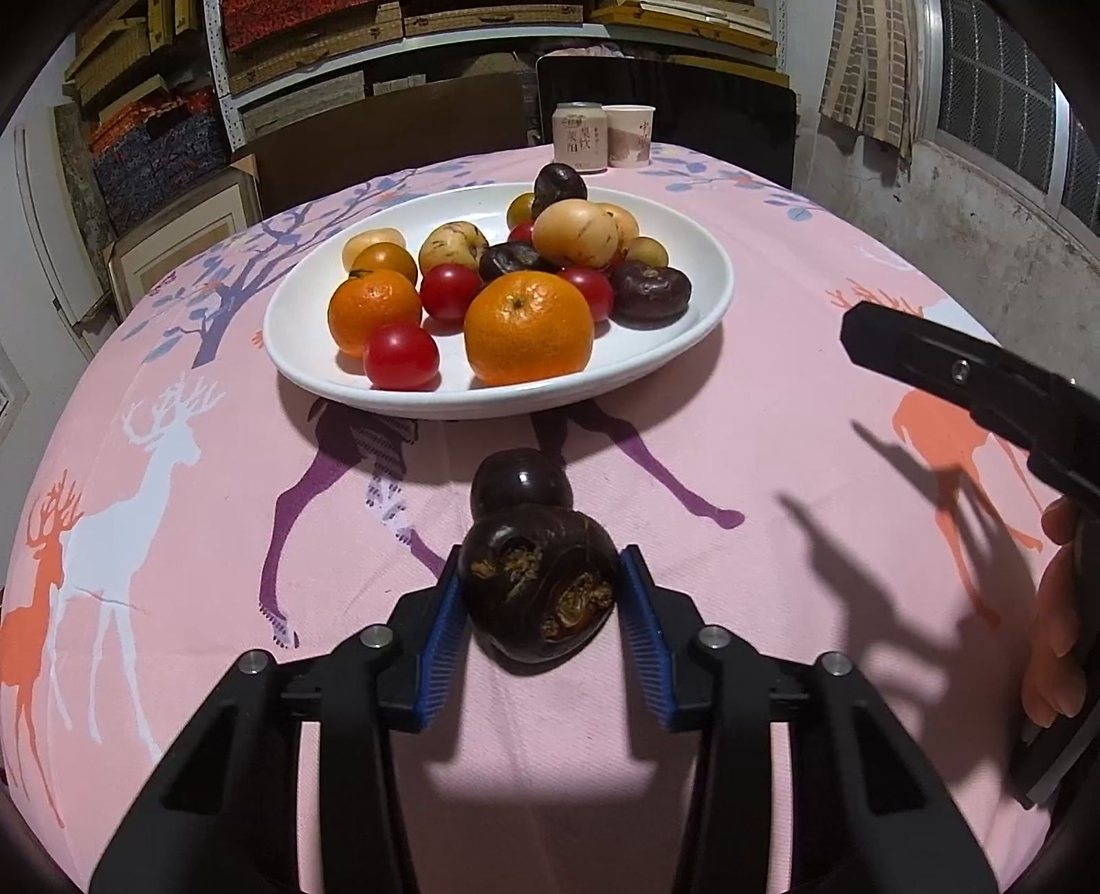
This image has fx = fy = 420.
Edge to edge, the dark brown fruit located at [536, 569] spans 0.04m.
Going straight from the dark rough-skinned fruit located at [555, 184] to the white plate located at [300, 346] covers 0.16m.
